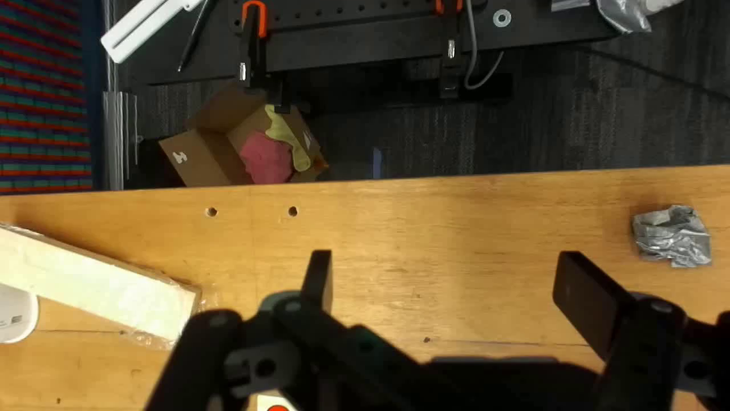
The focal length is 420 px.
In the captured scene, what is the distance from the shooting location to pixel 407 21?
45.0 cm

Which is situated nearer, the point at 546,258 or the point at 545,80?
the point at 546,258

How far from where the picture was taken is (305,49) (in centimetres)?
47.5

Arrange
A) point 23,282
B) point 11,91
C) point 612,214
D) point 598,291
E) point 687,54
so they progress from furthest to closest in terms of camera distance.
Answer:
point 687,54 → point 11,91 → point 23,282 → point 612,214 → point 598,291

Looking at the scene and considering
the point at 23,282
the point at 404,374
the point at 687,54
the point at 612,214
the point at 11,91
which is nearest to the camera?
the point at 404,374

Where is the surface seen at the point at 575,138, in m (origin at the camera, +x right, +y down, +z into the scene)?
(0.570, -0.189, 1.144)

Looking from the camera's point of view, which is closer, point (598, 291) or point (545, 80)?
point (598, 291)

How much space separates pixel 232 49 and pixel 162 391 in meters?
0.463

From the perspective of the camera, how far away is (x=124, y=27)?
1.605ft

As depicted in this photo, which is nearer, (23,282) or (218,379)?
(218,379)

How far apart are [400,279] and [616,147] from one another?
1.022 metres

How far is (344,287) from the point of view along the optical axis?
376 millimetres

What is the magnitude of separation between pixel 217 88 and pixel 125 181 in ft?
1.357

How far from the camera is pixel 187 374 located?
3.48 inches

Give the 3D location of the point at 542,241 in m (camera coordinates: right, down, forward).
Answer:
(0.143, 0.027, 0.341)

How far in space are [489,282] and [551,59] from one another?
3.268 ft

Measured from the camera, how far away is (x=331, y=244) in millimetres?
374

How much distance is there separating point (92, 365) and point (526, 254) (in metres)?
0.442

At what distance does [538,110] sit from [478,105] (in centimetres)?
16.0

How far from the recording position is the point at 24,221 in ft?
1.395

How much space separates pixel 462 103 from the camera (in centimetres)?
118.9

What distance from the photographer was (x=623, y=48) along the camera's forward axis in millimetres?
1105

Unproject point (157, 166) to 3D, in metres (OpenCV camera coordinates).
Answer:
(-0.637, -0.125, 1.275)
